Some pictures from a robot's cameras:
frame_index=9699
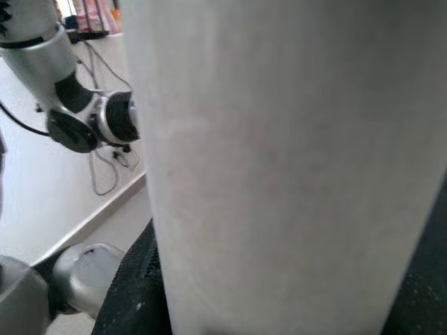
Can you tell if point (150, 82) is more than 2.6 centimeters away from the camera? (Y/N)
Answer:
Y
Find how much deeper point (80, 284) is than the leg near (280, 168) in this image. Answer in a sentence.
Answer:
From the camera, point (80, 284) is more distant than the leg near (280, 168) by 29.1 centimeters.
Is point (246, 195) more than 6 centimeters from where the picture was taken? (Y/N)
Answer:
N
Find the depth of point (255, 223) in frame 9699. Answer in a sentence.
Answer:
The camera sees point (255, 223) in frame 9699 at a depth of 5.1 centimeters.
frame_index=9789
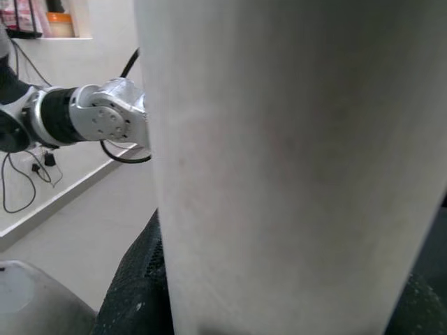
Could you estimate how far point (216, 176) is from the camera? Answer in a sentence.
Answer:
Along the camera's viewing axis, point (216, 176) is 5.0 centimeters out.
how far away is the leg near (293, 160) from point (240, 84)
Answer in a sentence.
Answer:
The actual distance between point (240, 84) and the leg near (293, 160) is close to 1.5 centimeters.
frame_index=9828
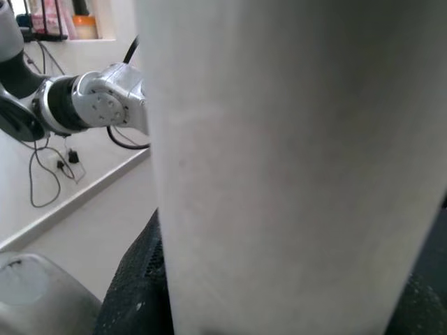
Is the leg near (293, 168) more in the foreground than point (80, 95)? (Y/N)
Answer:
Y
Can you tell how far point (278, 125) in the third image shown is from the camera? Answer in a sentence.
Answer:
From where the picture was taken, point (278, 125) in the third image shown is about 4.3 centimeters away.
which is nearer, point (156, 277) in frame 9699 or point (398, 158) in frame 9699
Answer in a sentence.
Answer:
In the comparison between point (156, 277) in frame 9699 and point (398, 158) in frame 9699, the closer to the camera is point (398, 158) in frame 9699.
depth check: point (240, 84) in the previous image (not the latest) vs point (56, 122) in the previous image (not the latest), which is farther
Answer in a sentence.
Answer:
Measured from the camera, the farther of point (240, 84) in the previous image (not the latest) and point (56, 122) in the previous image (not the latest) is point (56, 122) in the previous image (not the latest).
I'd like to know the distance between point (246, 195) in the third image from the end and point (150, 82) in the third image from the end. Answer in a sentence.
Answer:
From point (246, 195) in the third image from the end to point (150, 82) in the third image from the end it is 2.6 centimeters.
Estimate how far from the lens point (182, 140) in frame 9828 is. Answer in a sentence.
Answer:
The image puts point (182, 140) in frame 9828 at a depth of 5.0 centimeters.
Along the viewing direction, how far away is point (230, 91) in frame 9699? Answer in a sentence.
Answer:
Relative to the camera, point (230, 91) in frame 9699 sits at a depth of 4.3 centimeters.
